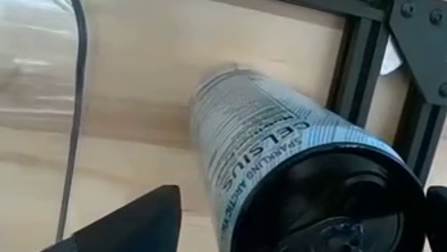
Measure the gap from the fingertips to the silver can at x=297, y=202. 0.008 metres.
